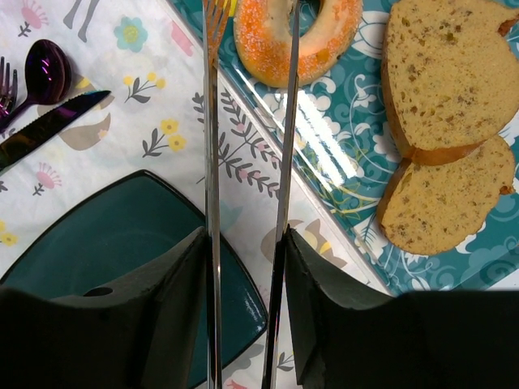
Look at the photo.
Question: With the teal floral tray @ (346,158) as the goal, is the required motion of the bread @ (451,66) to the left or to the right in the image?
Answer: left

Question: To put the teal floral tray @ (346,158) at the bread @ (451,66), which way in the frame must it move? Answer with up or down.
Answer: up

